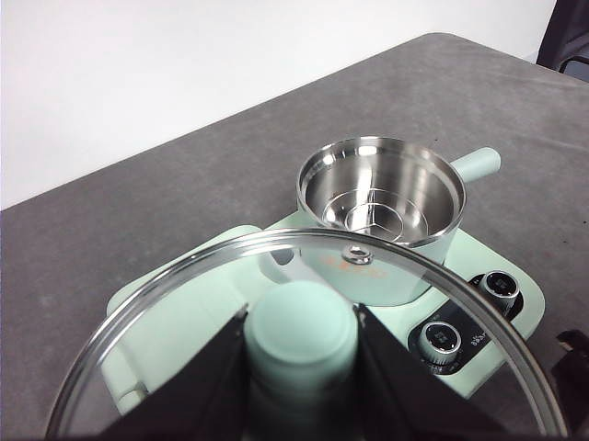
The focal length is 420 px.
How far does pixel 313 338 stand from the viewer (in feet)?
0.336

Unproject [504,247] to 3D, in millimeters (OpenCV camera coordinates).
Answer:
(253, 33, 523)

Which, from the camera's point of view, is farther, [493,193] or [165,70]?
[165,70]

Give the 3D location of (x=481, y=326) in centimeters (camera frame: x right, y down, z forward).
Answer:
(6.7, 4.0, 15.7)

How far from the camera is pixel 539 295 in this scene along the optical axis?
40.8 centimetres

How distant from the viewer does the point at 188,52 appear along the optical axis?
643 millimetres

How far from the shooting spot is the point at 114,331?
154 millimetres

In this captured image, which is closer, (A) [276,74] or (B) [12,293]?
(B) [12,293]

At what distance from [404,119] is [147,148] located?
17.24 inches

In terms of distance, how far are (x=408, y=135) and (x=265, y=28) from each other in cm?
30.0

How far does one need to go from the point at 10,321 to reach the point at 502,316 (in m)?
0.504

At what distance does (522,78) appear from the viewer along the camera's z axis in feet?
2.705

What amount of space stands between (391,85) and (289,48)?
212 mm

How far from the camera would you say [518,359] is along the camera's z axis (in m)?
0.142

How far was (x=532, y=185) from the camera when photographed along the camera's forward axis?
1.983 feet

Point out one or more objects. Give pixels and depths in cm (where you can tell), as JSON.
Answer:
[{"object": "small steamer", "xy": [383, 198], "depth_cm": 46.0}, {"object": "glass lid", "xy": [184, 295]}]

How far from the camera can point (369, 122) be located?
0.726 meters

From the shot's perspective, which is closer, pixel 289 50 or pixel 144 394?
pixel 144 394
